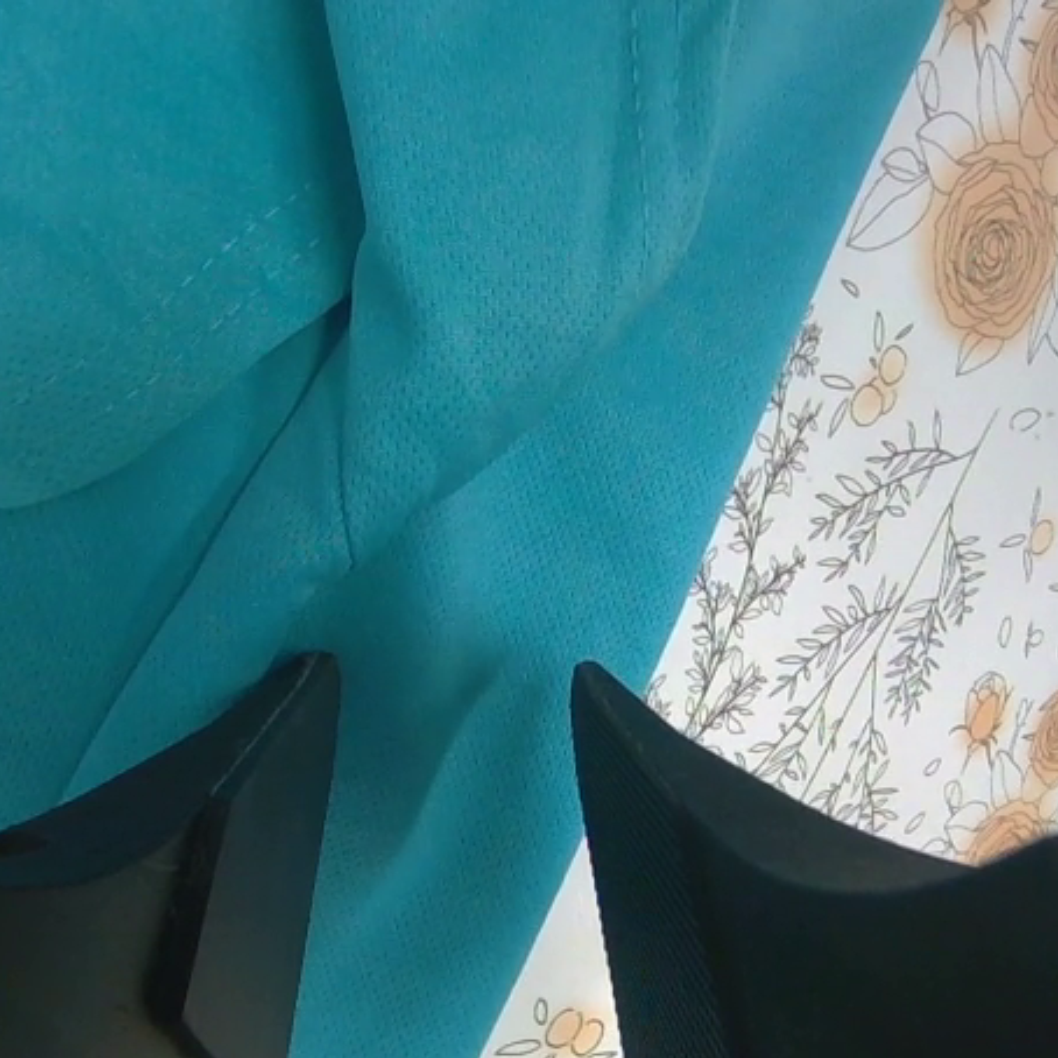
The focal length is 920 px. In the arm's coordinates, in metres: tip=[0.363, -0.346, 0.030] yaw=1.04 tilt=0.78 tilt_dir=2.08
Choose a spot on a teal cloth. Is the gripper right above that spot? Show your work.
Teal cloth: pixel (185, 343)
Where the gripper would land: (433, 668)
Offset right in the picture ≈ -0.039 m
Offset up in the picture ≈ 0.053 m
Picture right, in the arm's axes = (cos(yaw), sin(yaw)) = (cos(1.04), sin(1.04)) = (0.506, 0.862)
Picture up, in the arm's axes = (-sin(yaw), cos(yaw)) = (-0.862, 0.506)
Move = offset right × picture right + offset up × picture up = -0.039 × (0.506, 0.862) + 0.053 × (-0.862, 0.506) = (-0.065, -0.007) m
Goal = tip + move = (0.363, -0.346) + (-0.065, -0.007) = (0.298, -0.353) m
Length of the move = √((-0.065)² + (-0.007)²) = 0.065 m
Lined up (within 0.02 m)? 0.065 ≥ 0.02, so no
